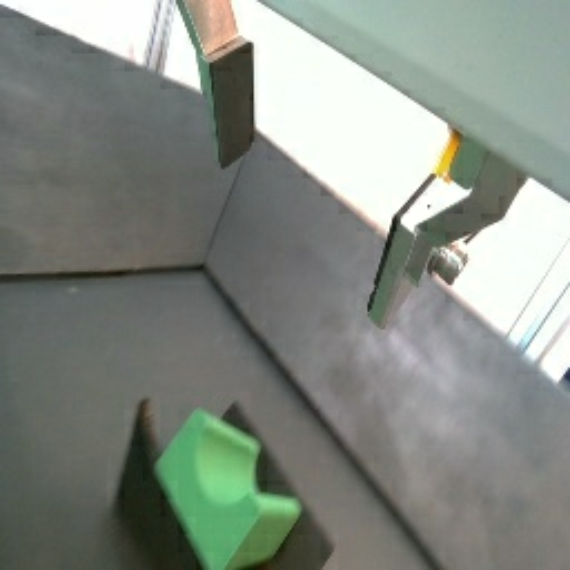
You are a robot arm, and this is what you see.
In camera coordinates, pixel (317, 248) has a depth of 49.1 centimetres.
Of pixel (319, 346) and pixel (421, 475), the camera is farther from pixel (319, 346).
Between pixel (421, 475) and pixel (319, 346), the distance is 15.3 centimetres.
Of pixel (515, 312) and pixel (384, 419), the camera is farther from pixel (515, 312).
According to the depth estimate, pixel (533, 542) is 32.4 centimetres from the camera.
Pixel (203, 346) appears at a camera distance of 40.5 centimetres.
